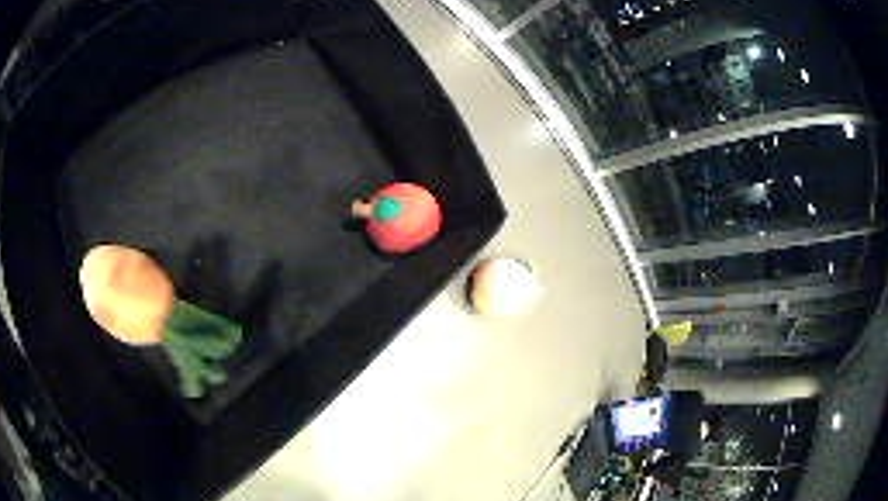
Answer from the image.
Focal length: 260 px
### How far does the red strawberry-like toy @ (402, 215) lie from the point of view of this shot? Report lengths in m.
roughly 0.260 metres

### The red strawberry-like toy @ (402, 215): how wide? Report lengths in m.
roughly 0.074 metres

